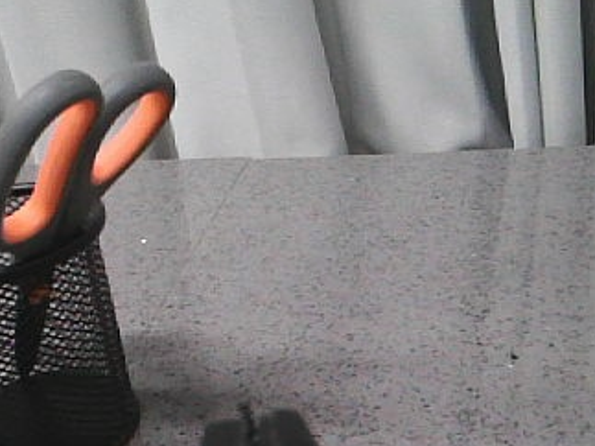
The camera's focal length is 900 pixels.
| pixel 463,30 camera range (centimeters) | 63.9 |
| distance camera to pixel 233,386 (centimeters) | 40.2 |
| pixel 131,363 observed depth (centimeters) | 42.6 |
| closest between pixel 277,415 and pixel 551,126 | pixel 277,415 |
